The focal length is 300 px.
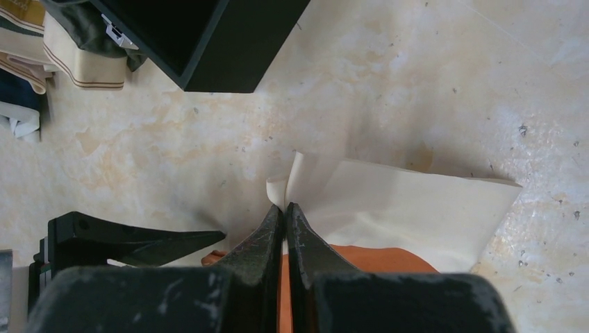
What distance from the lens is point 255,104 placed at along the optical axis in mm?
240

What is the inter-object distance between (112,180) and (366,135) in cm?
28.6

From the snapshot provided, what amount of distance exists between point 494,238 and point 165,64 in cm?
22.8

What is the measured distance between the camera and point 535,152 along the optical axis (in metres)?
0.172

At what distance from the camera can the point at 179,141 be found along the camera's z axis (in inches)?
11.09

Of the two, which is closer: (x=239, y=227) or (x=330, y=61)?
(x=330, y=61)

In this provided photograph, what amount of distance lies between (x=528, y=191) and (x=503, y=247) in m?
0.039

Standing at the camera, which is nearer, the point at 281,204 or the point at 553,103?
the point at 281,204

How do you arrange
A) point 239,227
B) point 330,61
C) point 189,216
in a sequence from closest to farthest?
point 330,61 → point 239,227 → point 189,216

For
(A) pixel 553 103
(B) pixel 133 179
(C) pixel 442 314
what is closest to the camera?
(C) pixel 442 314

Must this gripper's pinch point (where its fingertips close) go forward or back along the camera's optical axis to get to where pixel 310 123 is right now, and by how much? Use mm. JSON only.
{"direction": "forward", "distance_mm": 76}

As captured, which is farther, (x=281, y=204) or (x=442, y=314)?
(x=281, y=204)

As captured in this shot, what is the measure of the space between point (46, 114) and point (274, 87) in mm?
316

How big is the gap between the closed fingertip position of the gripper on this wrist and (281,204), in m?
0.008

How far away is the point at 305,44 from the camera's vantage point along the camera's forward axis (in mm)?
214

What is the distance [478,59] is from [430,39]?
30 mm

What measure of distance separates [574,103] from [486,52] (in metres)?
0.053

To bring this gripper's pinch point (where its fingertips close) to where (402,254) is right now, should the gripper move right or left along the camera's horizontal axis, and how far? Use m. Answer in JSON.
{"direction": "right", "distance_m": 0.077}

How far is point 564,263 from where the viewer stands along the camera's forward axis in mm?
177

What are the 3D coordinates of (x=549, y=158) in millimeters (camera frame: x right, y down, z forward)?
(146, -6, 170)

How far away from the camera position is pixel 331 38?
0.206 m

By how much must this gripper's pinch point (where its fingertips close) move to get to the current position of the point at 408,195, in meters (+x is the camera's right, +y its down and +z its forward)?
(0.075, -0.003, 0.039)

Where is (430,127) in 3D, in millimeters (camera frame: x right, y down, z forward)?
(87, -26, 192)

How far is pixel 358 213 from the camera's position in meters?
0.194

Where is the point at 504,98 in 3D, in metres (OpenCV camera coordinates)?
(0.122, -0.041, 0.173)

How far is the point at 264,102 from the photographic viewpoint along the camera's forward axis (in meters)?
0.236

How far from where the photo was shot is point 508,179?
0.591 feet
